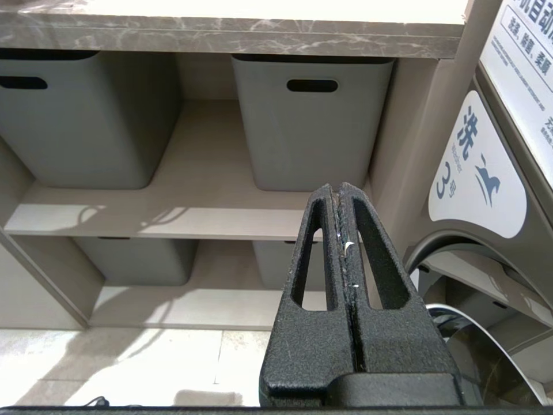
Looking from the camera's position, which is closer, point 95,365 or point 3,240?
point 3,240

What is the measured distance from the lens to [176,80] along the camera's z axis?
935mm

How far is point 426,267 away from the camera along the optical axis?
1.444ft

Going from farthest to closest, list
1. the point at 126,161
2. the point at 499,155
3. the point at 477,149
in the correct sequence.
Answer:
the point at 126,161
the point at 477,149
the point at 499,155

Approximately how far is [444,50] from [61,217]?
73.0 cm

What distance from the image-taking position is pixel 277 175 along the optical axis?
29.42 inches

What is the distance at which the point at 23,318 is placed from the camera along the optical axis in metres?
1.01

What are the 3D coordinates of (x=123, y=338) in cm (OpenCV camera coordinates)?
(-41.3, 35.4, 105.3)

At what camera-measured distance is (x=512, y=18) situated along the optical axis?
0.810 feet

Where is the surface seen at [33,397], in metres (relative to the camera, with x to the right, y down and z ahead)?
(-0.589, 0.464, 0.960)

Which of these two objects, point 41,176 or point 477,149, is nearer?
point 477,149

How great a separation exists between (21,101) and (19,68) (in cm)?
6.5

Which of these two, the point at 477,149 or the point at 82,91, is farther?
the point at 82,91

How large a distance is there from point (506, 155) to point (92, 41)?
40.1 cm

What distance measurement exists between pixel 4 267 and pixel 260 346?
0.60 m

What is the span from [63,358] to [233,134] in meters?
0.74

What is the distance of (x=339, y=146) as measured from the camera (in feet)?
2.22

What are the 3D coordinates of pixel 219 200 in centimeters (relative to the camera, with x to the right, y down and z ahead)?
(-11.5, -1.4, 77.9)

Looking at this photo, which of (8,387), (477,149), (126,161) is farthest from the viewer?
(8,387)

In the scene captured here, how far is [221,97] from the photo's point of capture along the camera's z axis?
1.00m

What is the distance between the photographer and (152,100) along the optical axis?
2.593ft

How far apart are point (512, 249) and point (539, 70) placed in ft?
0.37

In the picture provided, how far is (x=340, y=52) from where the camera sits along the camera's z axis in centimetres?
38.7
